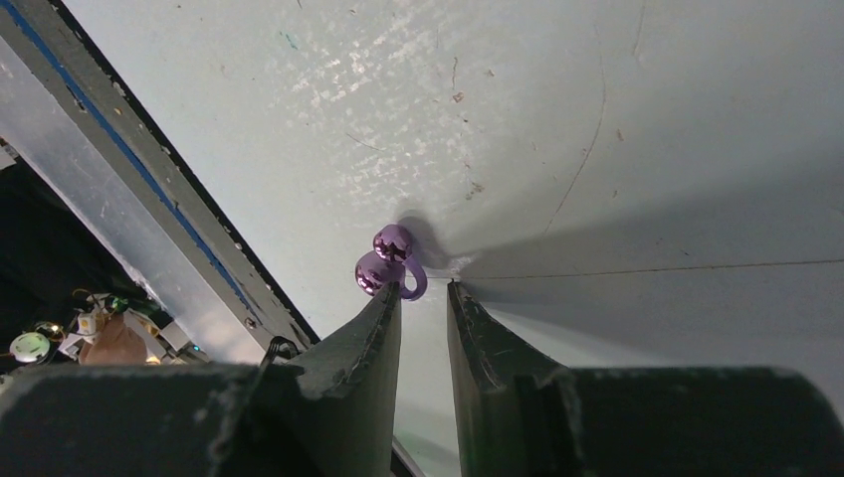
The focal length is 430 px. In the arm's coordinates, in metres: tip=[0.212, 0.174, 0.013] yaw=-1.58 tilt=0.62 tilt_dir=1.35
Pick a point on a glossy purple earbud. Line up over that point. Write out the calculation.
Glossy purple earbud: at (382, 265)
Going straight down, the gripper lands at: (428, 283)
Error right in the image: about -0.016 m
Error up in the image: about 0.004 m
Image right, in the arm's axes = (cos(yaw), sin(yaw)) = (cos(-1.58), sin(-1.58)) = (-0.009, -1.000)
Image up, in the arm's axes = (-sin(yaw), cos(yaw)) = (1.000, -0.009)
Move = error right * image right + error up * image up = -0.016 * (-0.009, -1.000) + 0.004 * (1.000, -0.009) = (0.004, 0.016) m
Target = tip + move = (0.212, 0.174) + (0.004, 0.016) = (0.216, 0.190) m
Length of the move = sqrt(0.004^2 + 0.016^2) = 0.016 m
Already lined up (within 0.02 m)? 0.016 < 0.02, so yes
